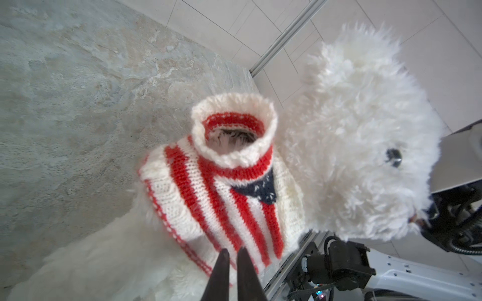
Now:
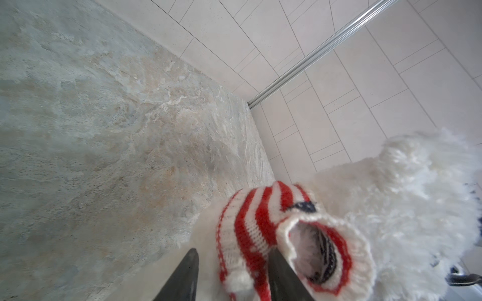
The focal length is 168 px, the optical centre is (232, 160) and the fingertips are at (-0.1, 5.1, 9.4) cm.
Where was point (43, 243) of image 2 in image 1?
[32, 232]
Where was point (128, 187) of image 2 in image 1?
[120, 169]
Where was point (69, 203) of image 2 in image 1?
[56, 189]
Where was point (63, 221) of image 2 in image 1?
[51, 209]
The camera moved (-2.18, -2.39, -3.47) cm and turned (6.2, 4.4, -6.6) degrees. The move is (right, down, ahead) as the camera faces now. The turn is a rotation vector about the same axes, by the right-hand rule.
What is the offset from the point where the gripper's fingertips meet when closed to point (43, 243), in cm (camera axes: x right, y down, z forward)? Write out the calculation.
Match in image 1: (32, 232)
Lens distortion: small
Corrected for the turn = (32, 232) rotated by (-6.2, -4.4, 6.6) degrees = (-24, 235)
Disparity in x = -24 − 43 = -67 px
Pixels from centre = -24 − 232 = -256 px
Depth = (focal length × move right − pixels from centre × move ahead) ÷ disparity = (168 × (-2.18) − (-256) × (-3.47)) ÷ (-67) = (-366.24 − 888.32) ÷ (-67) = -1254.56 ÷ (-67) = 18.7 cm
Right of the camera ≈ -21.1 cm
Down from the camera ≈ 8.6 cm
From the fingertips = (right, down, depth) − fingertips = (-21.1, 8.6, 18.7) − (-0.1, 5.1, 9.4) = (-21.0, 3.5, 9.3) cm
Would closing now pinch that exact spot? no
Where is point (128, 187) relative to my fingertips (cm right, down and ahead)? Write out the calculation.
Match in image 1: (120, 169)
Lens distortion: small
Corrected for the turn = (120, 169) rotated by (-6.2, -4.4, 6.6) degrees = (98, 174)
Disparity in x = 98 − 128 = -30 px
Pixels from centre = 98 − 232 = -134 px
Depth = (focal length × move right − pixels from centre × move ahead) ÷ disparity = (168 × (-2.18) − (-134) × (-3.47)) ÷ (-30) = (-366.24 − 464.98) ÷ (-30) = -831.22 ÷ (-30) = 27.7 cm
Right of the camera ≈ -17.1 cm
Down from the camera ≈ 4.2 cm
From the fingertips = (right, down, depth) − fingertips = (-17.1, 4.2, 27.7) − (-0.1, 5.1, 9.4) = (-17.0, -0.9, 18.3) cm
Would closing now pinch that exact spot? no
